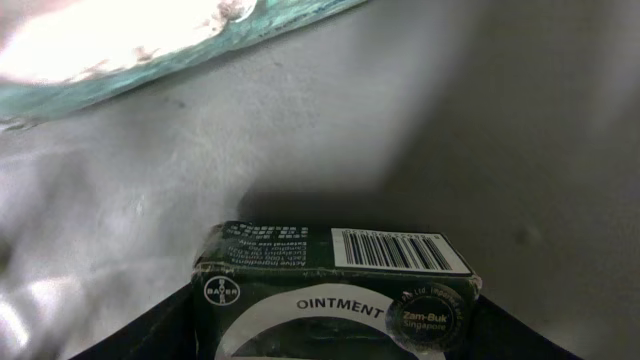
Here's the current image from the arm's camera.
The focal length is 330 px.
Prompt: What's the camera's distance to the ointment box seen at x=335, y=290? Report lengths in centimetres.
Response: It's about 7.0 centimetres away.

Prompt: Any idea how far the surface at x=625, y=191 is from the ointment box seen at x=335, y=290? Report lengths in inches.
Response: My estimate is 3.6 inches.

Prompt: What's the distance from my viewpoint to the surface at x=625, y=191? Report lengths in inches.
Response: 3.7 inches.

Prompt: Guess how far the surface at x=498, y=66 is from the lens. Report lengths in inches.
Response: Roughly 3.4 inches.

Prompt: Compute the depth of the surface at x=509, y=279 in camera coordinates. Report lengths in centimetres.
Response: I'd say 10.0 centimetres.

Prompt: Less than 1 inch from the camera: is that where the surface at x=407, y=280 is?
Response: no

